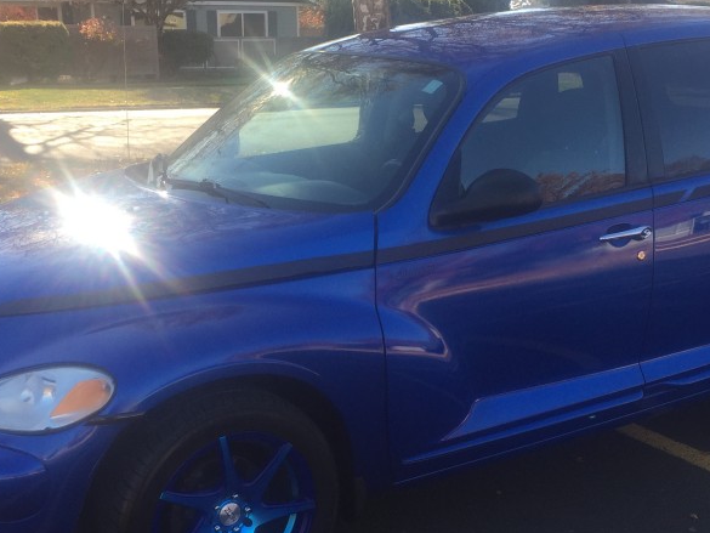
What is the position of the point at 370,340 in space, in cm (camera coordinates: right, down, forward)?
(5, 25, 353)

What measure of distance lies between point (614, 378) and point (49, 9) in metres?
41.4

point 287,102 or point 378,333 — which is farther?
point 287,102

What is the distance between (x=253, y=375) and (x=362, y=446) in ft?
1.74

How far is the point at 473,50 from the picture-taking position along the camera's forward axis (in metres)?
4.21

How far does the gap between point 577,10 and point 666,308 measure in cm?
155

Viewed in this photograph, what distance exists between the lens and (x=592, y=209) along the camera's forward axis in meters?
4.05

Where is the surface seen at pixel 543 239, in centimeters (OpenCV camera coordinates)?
(69, -10, 390)

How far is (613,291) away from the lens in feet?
13.4

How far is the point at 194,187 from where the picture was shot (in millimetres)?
4220

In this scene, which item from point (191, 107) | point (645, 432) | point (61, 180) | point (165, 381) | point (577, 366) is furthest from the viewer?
point (191, 107)

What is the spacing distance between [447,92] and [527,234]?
0.60 metres

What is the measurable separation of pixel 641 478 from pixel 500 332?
1300mm

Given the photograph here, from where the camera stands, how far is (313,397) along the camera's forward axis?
3.51 metres

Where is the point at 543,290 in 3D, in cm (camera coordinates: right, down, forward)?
(69, 9, 390)

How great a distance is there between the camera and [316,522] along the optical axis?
3.55 m

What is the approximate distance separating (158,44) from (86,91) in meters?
8.24

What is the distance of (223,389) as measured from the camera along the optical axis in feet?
10.8

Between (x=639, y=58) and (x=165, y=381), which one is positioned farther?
(x=639, y=58)

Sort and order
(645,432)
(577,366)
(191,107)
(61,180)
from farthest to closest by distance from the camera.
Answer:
(191,107) > (61,180) > (645,432) > (577,366)

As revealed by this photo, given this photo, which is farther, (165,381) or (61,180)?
(61,180)

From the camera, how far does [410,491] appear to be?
14.7ft

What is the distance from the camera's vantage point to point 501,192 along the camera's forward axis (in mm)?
3659
